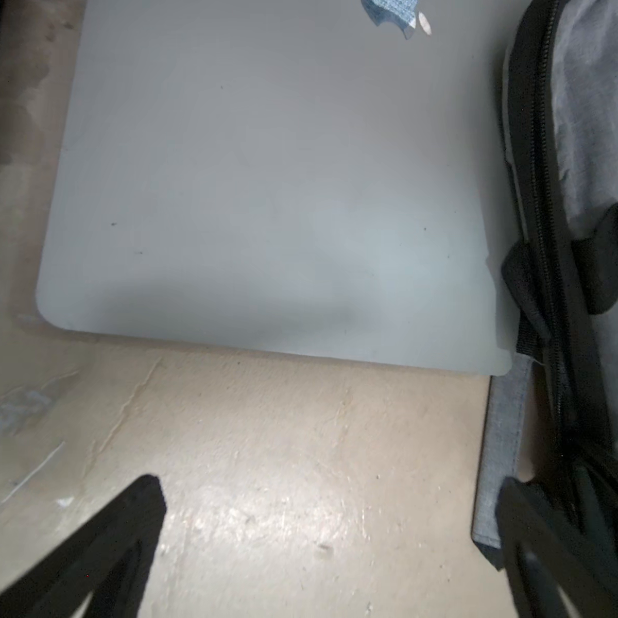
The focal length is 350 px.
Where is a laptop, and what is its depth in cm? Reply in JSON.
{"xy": [271, 187], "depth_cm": 13.3}
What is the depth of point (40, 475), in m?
0.115
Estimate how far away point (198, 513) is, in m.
0.134
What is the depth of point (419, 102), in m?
0.159
